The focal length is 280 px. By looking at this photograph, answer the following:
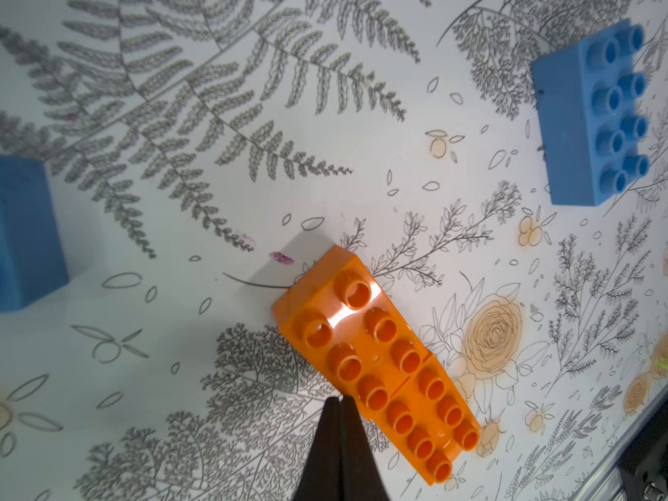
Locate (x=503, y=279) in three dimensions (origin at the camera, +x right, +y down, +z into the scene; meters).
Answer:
(0.083, 0.013, 0.137)

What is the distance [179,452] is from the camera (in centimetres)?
9.7

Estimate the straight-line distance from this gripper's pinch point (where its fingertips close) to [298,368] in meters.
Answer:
0.020

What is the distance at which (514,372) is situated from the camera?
152mm

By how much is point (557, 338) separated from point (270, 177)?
0.583 ft

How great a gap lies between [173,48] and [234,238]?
0.170 feet

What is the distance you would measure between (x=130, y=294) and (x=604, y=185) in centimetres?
18.3

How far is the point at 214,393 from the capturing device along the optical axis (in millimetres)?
98

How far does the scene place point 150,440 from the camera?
93 millimetres

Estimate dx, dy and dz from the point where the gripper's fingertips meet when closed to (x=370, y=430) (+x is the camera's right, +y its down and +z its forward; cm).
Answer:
(1.6, 2.4, 2.9)

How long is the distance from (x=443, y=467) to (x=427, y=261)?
7.8cm

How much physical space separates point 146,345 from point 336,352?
0.059 metres

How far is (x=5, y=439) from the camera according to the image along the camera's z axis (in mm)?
79

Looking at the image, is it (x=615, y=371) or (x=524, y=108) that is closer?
(x=524, y=108)

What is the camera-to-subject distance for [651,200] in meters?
0.170

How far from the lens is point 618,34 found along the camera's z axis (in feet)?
0.359

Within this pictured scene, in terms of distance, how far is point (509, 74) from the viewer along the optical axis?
0.118 meters

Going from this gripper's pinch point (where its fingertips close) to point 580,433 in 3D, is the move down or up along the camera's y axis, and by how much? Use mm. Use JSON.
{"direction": "down", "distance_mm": 64}

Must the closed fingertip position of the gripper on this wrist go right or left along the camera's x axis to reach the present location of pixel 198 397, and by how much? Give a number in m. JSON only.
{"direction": "left", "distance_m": 0.046}

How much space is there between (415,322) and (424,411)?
0.032 m

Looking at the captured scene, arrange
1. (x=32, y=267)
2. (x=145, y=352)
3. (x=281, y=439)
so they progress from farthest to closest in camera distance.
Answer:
1. (x=281, y=439)
2. (x=145, y=352)
3. (x=32, y=267)

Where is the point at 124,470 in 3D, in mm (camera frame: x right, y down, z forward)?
(-68, 67, 92)

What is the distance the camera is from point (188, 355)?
93 millimetres

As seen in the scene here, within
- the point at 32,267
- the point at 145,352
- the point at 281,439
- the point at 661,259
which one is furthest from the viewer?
the point at 661,259

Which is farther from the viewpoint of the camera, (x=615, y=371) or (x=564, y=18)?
(x=615, y=371)

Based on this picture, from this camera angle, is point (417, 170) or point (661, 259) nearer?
point (417, 170)

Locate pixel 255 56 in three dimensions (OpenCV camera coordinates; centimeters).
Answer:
(-2.4, -5.5, 8.5)
